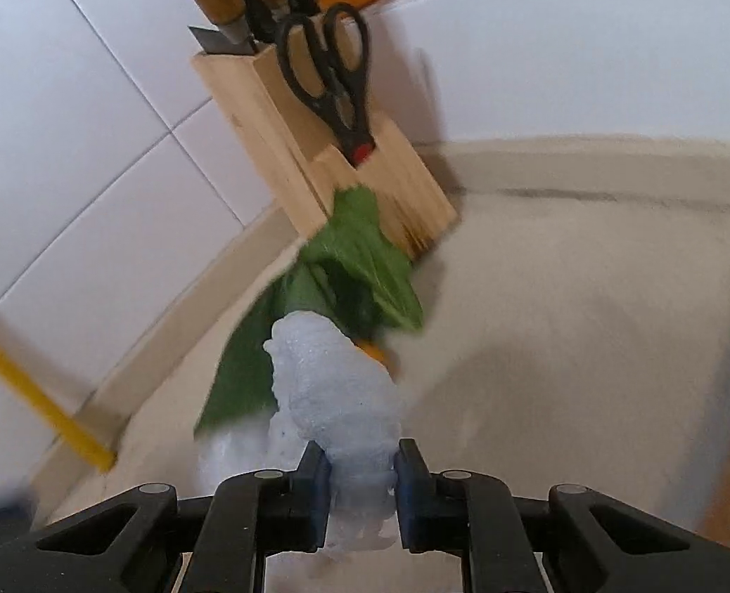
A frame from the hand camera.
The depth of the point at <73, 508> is 399 mm.
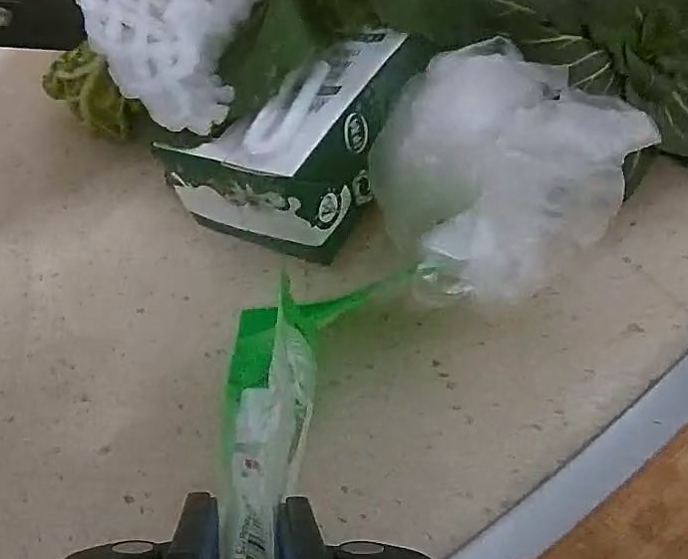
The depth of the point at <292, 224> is 206 mm.
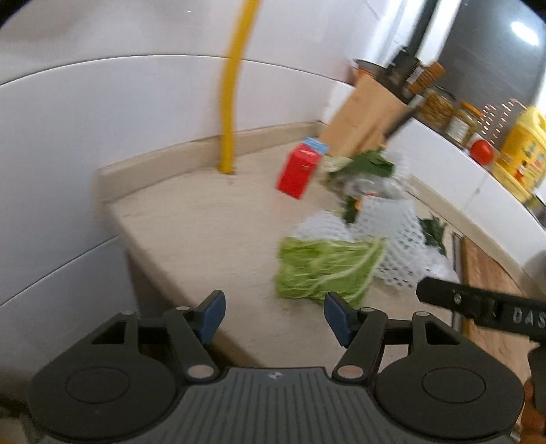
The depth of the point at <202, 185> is 342 mm.
